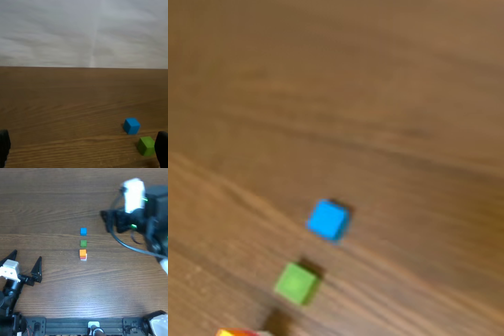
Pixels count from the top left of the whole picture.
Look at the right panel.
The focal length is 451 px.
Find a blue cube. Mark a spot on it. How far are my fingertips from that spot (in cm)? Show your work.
Where the fingertips would meet: pixel (342, 279), depth ≈ 9.9 cm
Blue cube: pixel (326, 218), depth ≈ 38.6 cm
Forward = object depth - fingertip depth = 38.6 - 9.9 = 28.7 cm
Right of the fingertips ≈ -1.3 cm
Down from the fingertips ≈ 3.6 cm
Total distance = sqrt(forward^2 + right^2 + down^2) = sqrt(28.7^2 + (-1.3)^2 + 3.6^2) = 29.0 cm
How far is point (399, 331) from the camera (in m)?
0.363
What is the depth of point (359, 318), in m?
0.372
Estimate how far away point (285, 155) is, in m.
0.447
